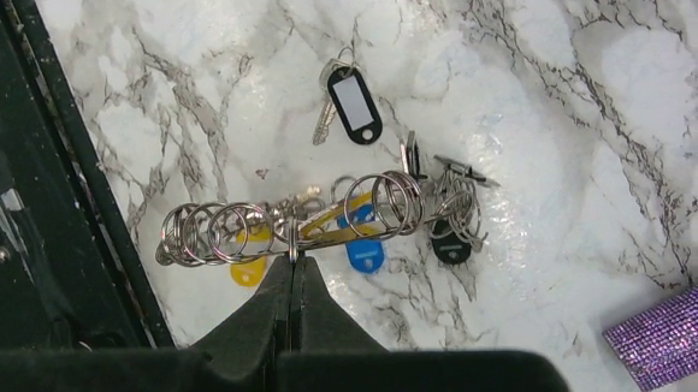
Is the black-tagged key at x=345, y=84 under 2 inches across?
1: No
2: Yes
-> 2
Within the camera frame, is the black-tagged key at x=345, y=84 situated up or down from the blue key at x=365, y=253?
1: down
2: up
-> 2
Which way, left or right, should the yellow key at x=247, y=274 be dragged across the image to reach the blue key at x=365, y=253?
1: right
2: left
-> 1
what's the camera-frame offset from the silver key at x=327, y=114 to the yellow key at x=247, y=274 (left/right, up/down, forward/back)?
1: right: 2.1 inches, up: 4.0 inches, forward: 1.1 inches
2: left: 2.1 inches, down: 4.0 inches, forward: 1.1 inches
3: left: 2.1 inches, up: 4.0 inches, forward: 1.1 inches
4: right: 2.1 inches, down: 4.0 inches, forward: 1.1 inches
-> 2
